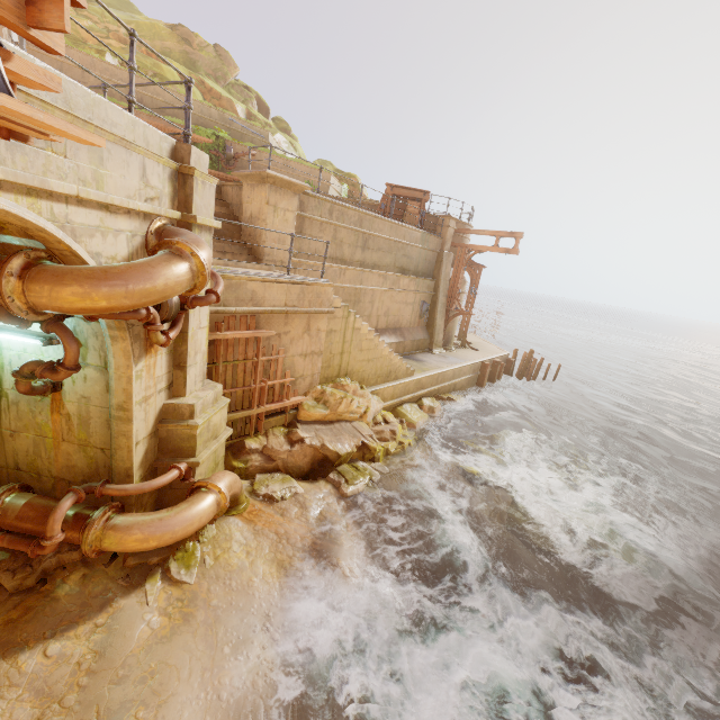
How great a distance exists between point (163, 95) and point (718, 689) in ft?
81.3

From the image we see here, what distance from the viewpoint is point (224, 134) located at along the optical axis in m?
17.4

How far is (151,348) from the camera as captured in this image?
5.39m

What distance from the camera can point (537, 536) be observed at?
29.8 ft

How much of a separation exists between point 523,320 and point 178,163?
84.4 meters

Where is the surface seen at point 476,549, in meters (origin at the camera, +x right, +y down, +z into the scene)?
(2.73, 4.44, 8.43)

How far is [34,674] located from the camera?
4.24 meters

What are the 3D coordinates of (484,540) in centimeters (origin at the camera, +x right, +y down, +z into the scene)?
(301, 437, 872)

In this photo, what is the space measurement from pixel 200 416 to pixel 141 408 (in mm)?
1051

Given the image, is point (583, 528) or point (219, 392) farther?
point (583, 528)

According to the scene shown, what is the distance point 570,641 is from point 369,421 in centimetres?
687

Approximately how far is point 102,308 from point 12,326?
7.89 ft

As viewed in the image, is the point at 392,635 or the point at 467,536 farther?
the point at 467,536

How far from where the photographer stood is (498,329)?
183 feet

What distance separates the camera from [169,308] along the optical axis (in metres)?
5.11

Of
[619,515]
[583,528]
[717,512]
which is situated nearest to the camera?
[583,528]

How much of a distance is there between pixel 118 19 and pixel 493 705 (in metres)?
10.5

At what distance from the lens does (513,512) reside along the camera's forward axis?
9906 mm

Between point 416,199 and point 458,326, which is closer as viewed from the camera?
point 416,199

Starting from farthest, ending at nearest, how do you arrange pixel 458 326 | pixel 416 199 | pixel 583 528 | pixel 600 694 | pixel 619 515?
pixel 458 326 > pixel 416 199 > pixel 619 515 > pixel 583 528 > pixel 600 694

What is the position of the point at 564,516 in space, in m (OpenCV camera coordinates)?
(5.73, 4.41, 10.11)

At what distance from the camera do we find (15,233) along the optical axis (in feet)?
12.4

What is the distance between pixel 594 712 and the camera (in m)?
5.67
